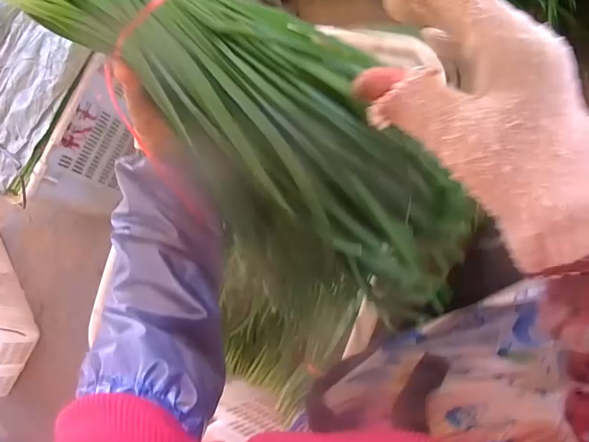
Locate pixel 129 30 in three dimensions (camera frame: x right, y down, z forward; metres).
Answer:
(-0.120, -0.136, 0.280)

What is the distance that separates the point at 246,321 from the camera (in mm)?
781

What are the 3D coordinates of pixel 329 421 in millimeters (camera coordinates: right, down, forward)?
(31, 179, 363)

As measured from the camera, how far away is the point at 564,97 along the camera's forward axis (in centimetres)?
15.0

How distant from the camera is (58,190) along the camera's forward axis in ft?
4.512

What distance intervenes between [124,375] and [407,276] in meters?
0.247

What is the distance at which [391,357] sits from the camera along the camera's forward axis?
1.341 feet

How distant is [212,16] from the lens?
29.5 cm

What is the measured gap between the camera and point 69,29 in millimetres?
282

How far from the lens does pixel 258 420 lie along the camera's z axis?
693mm

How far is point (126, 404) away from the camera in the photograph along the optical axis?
249 mm

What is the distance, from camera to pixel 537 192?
6.30 inches

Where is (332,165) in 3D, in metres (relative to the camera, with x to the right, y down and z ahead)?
(0.029, -0.043, 0.339)

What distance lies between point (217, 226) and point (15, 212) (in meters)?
1.455
